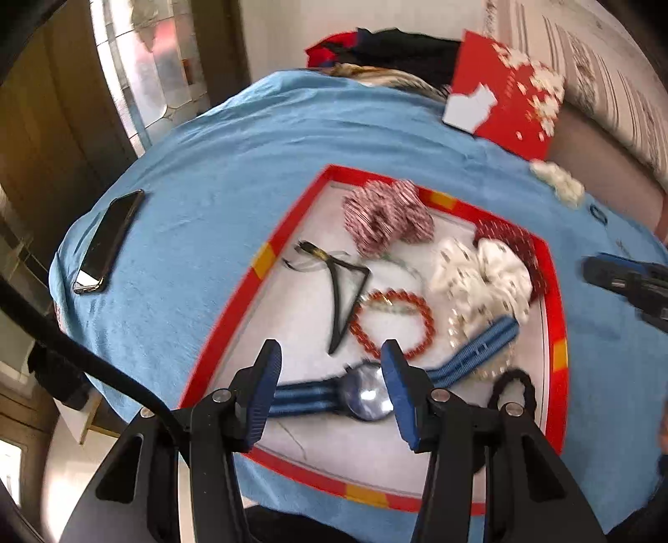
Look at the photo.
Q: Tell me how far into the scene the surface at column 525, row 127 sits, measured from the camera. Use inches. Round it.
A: Depth: 13in.
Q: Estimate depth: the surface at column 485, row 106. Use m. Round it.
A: Estimated at 0.35m.
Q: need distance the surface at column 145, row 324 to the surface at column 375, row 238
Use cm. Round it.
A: It comes to 21cm.
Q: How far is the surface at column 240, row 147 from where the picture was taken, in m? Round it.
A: 0.33m from the camera.
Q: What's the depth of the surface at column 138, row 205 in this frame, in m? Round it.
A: Close to 0.27m.
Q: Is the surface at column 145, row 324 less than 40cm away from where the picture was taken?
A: yes
